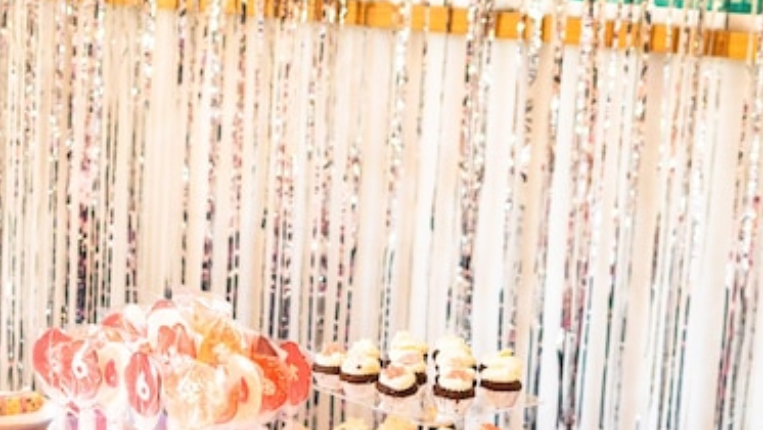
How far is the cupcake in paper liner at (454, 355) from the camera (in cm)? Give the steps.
Opposite edges: (432, 353), (473, 353)
Real size ≈ 5.7 cm
Size in pixels = 473 − 432 = 41 px
Focal length ≈ 1710 px
Distance from the camera = focal length × real size / size in pixels = 1710 × 5.7 / 41 = 237.7 cm
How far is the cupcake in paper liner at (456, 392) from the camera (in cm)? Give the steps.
Opposite edges: (457, 369), (458, 423)
Real size ≈ 7.3 cm
Size in pixels = √((458 − 457)² + (423 − 369)²) = 54 px
Distance from the camera = focal length × real size / size in pixels = 1710 × 7.3 / 54 = 231.2 cm
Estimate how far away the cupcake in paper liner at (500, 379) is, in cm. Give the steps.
Opposite edges: (502, 349), (502, 410)
Real size ≈ 8.3 cm
Size in pixels = 410 − 349 = 61 px
Distance from the camera = focal length × real size / size in pixels = 1710 × 8.3 / 61 = 232.7 cm
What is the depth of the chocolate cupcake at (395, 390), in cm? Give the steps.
Opposite edges: (397, 365), (397, 414)
Real size ≈ 6.8 cm
Size in pixels = 414 − 365 = 49 px
Distance from the camera = focal length × real size / size in pixels = 1710 × 6.8 / 49 = 237.3 cm
